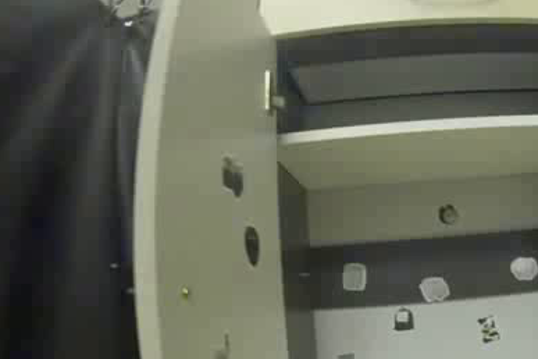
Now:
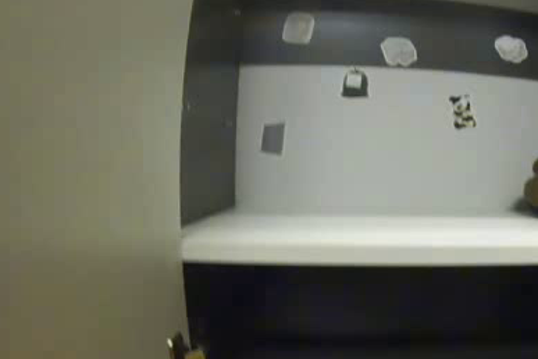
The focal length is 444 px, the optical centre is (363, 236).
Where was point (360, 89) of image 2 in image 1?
[408, 323]
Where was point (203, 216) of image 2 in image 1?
out of view
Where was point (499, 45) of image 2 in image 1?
[515, 267]
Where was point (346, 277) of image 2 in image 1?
out of view
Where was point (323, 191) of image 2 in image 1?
out of view
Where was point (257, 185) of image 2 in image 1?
out of view
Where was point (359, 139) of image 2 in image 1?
out of view
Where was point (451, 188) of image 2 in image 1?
out of view
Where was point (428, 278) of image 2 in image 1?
out of view
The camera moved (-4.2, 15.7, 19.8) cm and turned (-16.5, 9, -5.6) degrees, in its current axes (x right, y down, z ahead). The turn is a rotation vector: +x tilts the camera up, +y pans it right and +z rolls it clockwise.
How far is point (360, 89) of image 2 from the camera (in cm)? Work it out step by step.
In image 1: (408, 323)
Lens distortion: too large to triangulate
Depth ≈ 53.0 cm
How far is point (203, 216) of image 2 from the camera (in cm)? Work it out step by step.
In image 1: out of view, so can't triangulate
Depth ≈ 41.0 cm
